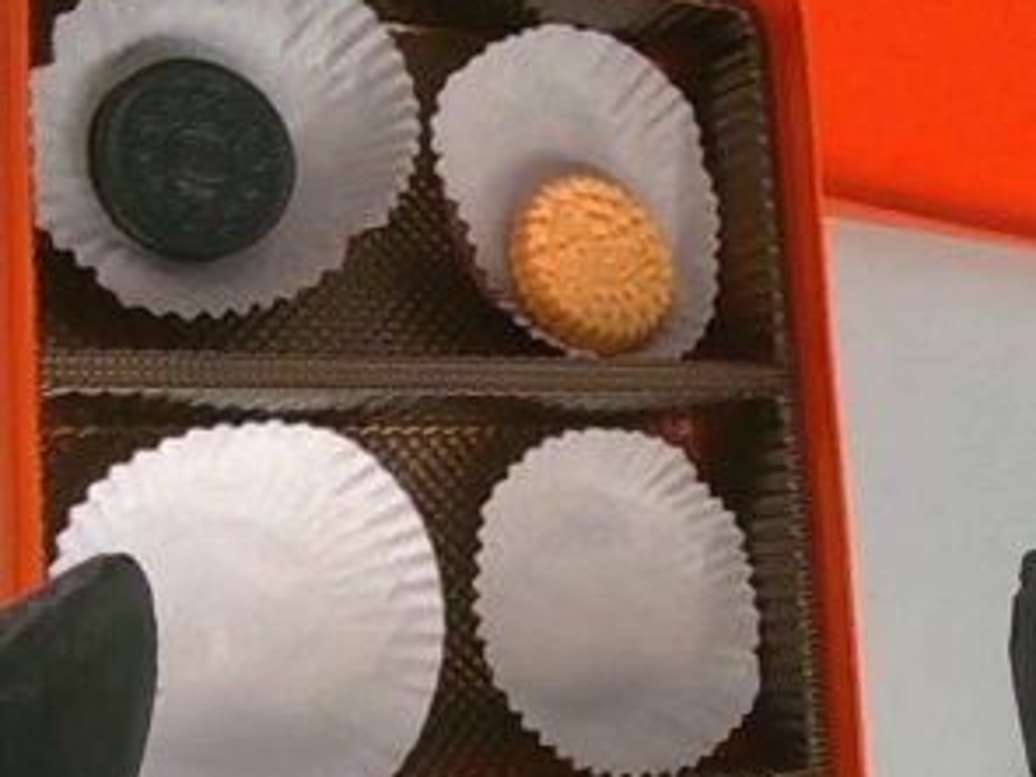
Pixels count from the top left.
Is the dark cookie skinnier than 3 cm? Answer yes or no. Answer: No.
In this wrist photo, which way must the dark cookie be shifted sideways to sit at the horizontal centre? Answer: Right.
